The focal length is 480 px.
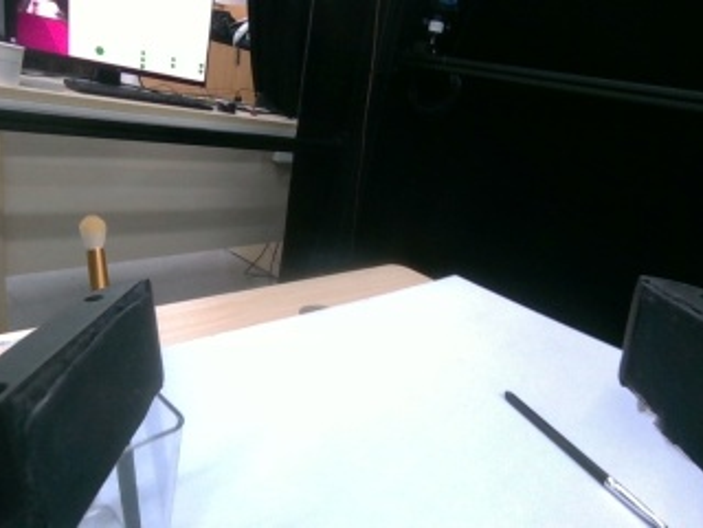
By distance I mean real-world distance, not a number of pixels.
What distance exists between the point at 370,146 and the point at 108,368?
4.943 ft

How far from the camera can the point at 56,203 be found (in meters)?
1.317

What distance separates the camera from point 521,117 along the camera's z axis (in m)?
1.294

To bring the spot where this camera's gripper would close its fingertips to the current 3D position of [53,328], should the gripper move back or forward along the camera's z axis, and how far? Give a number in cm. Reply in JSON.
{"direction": "back", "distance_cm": 4.5}

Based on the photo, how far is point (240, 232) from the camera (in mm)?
1901

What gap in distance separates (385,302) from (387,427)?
0.739ft

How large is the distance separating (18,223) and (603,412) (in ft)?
4.658

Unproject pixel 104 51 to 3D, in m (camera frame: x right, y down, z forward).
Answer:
(-0.807, -0.692, 1.530)

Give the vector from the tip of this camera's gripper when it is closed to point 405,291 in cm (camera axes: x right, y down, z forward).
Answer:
(5.9, 2.7, 48.6)

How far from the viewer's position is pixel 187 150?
5.188 ft

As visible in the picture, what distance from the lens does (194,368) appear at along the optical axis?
1.165ft

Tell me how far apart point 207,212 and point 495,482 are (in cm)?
159.3

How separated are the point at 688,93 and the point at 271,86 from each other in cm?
162.8

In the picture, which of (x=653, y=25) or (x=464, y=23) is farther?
(x=464, y=23)

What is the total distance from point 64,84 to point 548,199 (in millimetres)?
1401

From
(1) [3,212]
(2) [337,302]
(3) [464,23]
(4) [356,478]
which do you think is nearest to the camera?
(4) [356,478]

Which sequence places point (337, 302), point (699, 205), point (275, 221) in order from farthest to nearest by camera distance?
point (275, 221) > point (699, 205) > point (337, 302)

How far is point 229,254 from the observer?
2.203 meters

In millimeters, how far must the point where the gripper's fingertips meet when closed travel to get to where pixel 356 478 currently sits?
213

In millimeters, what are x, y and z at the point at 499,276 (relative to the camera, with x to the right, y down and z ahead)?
(423, 35, 1369)

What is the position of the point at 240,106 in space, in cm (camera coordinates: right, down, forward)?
(-47.0, -66.5, 200.4)

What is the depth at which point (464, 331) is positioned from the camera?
0.524 m

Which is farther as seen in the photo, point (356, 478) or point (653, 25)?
point (653, 25)

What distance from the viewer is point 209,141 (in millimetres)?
1161

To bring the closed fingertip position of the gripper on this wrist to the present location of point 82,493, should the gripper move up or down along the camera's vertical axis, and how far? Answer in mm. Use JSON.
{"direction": "down", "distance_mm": 24}

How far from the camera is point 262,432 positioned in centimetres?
30.7

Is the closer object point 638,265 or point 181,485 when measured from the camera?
point 181,485
